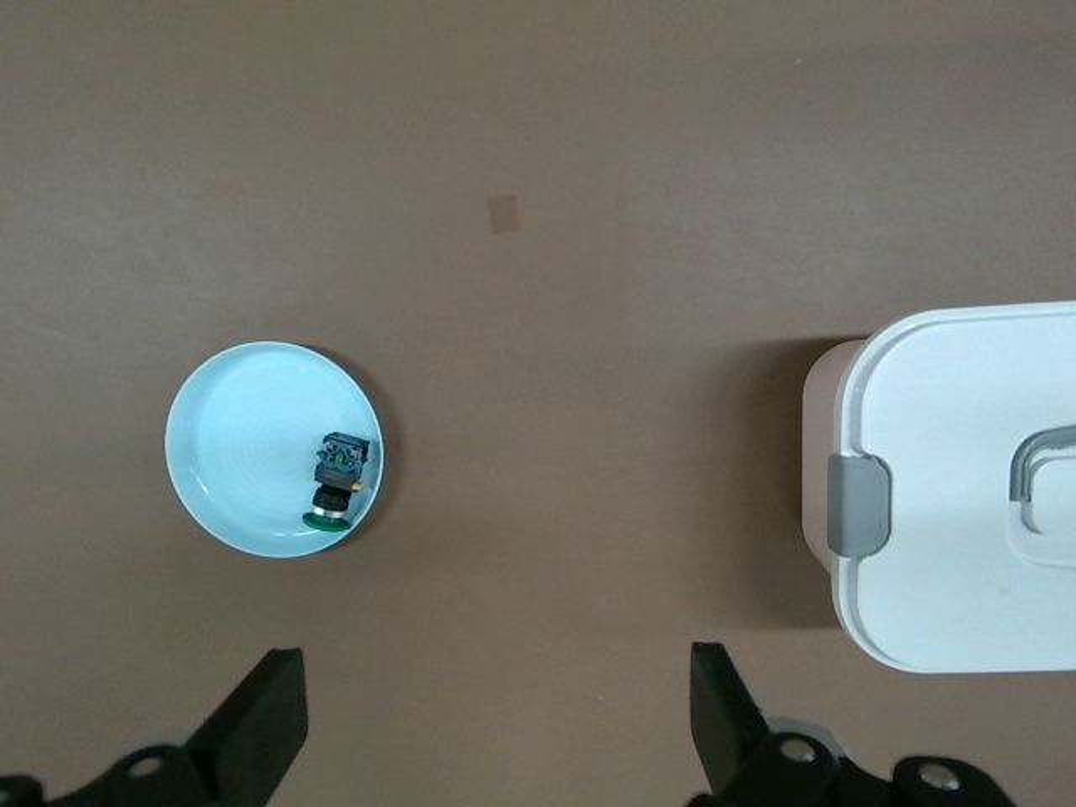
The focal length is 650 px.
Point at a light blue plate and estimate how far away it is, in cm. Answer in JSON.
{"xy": [253, 416], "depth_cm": 56.0}
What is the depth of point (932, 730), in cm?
58.8
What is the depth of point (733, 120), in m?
0.521
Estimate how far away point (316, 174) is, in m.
0.533
